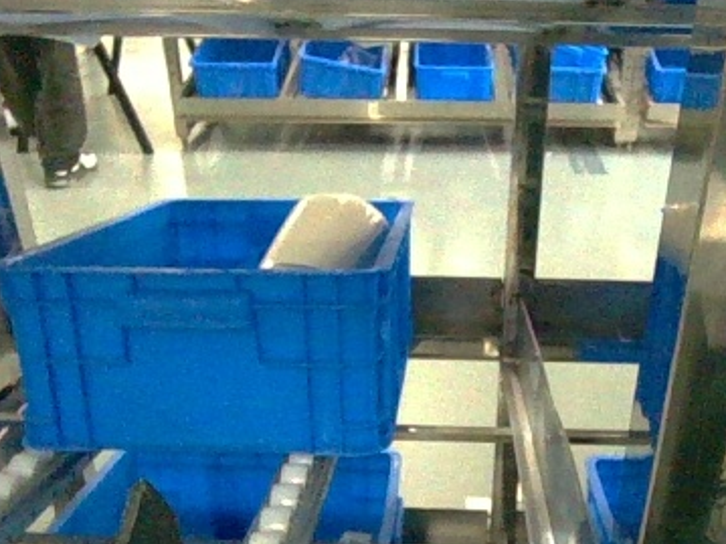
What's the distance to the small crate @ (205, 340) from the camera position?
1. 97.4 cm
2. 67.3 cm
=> 2
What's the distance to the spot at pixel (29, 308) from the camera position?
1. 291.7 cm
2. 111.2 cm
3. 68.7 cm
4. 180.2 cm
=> 3
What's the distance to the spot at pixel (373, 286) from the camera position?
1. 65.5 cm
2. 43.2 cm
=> 1
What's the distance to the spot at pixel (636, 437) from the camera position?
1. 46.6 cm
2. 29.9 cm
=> 2
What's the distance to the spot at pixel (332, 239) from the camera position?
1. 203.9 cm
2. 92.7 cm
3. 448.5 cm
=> 2
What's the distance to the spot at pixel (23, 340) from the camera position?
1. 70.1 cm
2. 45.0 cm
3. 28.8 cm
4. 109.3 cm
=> 1
